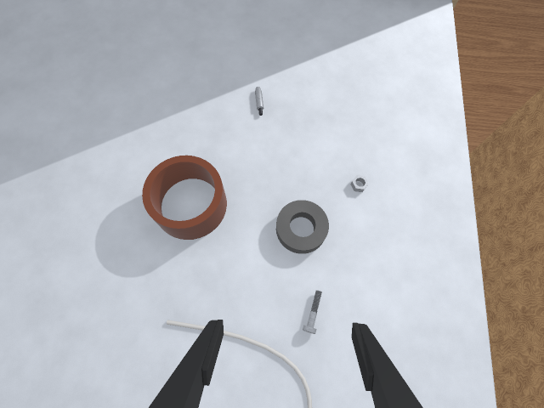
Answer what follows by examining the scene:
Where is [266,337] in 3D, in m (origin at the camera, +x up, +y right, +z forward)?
(-0.153, -0.006, 0.394)

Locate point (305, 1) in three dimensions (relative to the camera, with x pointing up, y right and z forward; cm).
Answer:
(34.6, 5.7, 59.0)

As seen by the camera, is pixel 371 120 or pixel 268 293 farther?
pixel 371 120

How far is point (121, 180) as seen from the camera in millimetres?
463

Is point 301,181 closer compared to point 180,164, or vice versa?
point 180,164

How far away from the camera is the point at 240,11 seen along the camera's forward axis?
0.579 metres

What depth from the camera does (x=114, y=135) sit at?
48.8 centimetres

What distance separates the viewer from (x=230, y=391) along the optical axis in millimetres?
374

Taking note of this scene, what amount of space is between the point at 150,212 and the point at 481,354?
1.343 ft

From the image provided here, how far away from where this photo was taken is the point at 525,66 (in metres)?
1.691

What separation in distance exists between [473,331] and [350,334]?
0.144m

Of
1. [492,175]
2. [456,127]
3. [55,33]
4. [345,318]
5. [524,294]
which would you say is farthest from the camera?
[492,175]

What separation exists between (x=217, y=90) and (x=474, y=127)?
145.2cm

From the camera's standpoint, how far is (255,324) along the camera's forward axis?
0.400 metres

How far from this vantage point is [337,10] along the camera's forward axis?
583mm

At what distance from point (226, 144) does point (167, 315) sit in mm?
236

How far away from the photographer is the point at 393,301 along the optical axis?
411mm
